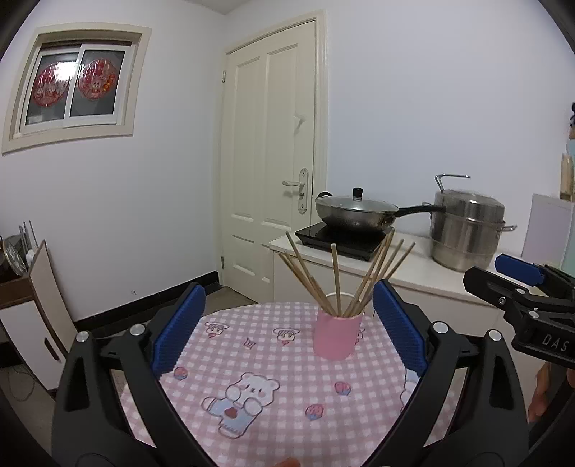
Prompt: Which of pixel [221, 290] and pixel [112, 174] is the camera farther from?
A) pixel [112, 174]
B) pixel [221, 290]
Response: B)

Prompt: Does pixel [202, 95] appear closer to the camera than pixel [138, 63] in this picture?
A) No
B) Yes
Response: A)

Prompt: Pixel [309, 150] to pixel [133, 317], how far?
A) 1.68 metres
B) 3.62 metres
Response: A)

Prompt: Has pixel [309, 150] got more than 2 metres of space between it and the camera?
A) Yes
B) No
Response: B)

Prompt: Give the depth of pixel [228, 227] relative to the camera.
A) 4.84 metres
B) 2.87 metres
C) 1.71 metres
D) 1.01 metres
Response: C)

Prompt: Let me know the depth of pixel [133, 317].
A) 0.82 metres
B) 1.85 metres
C) 1.24 metres
Response: C)

